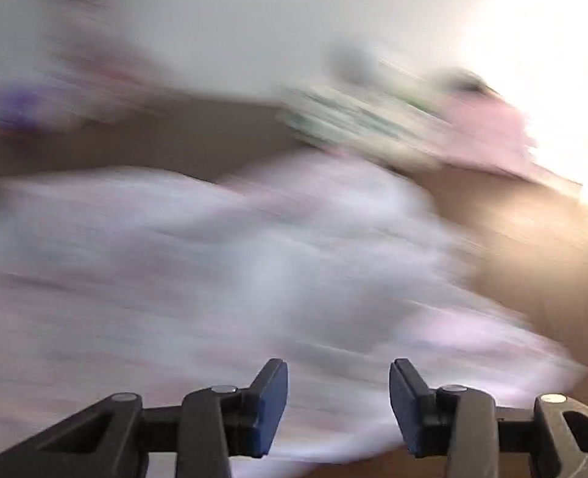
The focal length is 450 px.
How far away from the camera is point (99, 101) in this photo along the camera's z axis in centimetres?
70.7

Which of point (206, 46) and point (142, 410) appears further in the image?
point (206, 46)

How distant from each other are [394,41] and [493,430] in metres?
0.735

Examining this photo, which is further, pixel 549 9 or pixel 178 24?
pixel 178 24

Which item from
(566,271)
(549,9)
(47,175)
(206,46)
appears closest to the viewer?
(566,271)

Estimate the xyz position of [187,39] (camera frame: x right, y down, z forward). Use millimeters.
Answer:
(-228, -415, 879)

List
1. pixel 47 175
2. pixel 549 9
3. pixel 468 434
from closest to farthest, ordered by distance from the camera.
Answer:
1. pixel 468 434
2. pixel 47 175
3. pixel 549 9

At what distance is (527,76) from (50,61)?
32.09 inches

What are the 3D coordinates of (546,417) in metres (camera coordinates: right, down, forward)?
(0.049, 0.035, 0.076)

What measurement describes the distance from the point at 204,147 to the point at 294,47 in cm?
38.7

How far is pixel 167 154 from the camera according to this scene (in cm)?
49.9

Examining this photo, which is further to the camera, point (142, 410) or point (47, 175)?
point (47, 175)

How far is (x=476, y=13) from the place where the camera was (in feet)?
2.028

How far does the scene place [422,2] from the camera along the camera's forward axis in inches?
25.57

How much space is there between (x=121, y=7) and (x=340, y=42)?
536 millimetres

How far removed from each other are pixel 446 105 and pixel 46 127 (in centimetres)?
57.5

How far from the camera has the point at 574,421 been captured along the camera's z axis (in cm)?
7.5

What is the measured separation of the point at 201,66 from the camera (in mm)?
896

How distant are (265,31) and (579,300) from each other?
2.359ft

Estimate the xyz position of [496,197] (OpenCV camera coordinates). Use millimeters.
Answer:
(202, -44, 429)

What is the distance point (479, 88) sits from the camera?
0.569 metres

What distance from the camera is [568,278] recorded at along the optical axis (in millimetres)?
318

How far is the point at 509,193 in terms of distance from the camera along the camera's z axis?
1.444 feet
